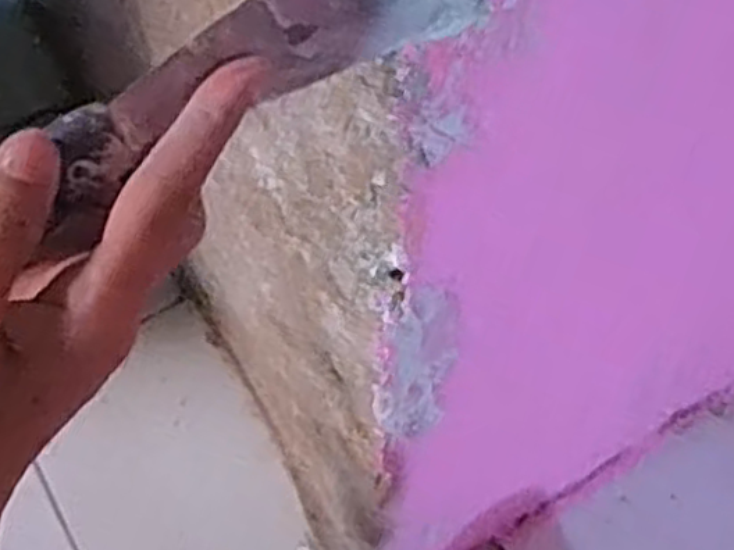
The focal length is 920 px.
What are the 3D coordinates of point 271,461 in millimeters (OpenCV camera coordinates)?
(-78, 152, 762)

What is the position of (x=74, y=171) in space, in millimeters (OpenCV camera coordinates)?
(-82, -29, 254)

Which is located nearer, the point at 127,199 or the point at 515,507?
the point at 127,199

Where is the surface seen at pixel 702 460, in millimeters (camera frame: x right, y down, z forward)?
(308, 169, 862)

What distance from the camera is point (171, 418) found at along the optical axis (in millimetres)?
780

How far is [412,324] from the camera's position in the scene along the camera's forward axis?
42.3 cm

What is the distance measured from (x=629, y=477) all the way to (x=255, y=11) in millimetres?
714

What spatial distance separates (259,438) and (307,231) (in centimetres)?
37.6

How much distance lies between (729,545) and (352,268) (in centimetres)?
57.7

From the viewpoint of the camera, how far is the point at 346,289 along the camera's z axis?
42.6cm

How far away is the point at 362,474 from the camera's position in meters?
0.569

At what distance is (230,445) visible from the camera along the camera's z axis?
0.771 meters

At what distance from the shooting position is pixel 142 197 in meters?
0.240

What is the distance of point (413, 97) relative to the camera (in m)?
0.303

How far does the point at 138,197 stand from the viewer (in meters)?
0.241

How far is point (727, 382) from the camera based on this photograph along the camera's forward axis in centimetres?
89.8

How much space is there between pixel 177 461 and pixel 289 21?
56.9cm

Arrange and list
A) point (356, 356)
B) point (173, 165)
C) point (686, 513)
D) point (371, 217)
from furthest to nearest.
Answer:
point (686, 513)
point (356, 356)
point (371, 217)
point (173, 165)

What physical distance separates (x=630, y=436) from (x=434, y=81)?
61.7cm

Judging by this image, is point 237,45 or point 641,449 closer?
point 237,45

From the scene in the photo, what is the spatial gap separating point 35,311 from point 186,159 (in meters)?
0.056

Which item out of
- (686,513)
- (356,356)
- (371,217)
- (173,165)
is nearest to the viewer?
(173,165)

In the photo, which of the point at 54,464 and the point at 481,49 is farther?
the point at 54,464
